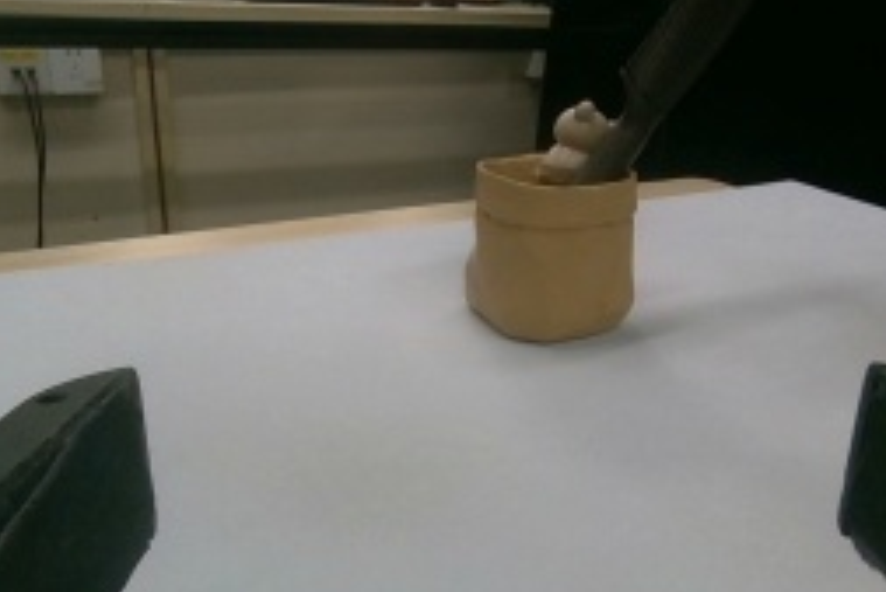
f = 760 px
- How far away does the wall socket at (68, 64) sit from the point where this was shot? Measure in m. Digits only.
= 1.314
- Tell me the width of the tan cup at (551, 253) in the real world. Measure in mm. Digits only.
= 74
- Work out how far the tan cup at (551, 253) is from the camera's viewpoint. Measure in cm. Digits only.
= 34.2
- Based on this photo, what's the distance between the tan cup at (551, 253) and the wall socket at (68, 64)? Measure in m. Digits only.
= 1.265
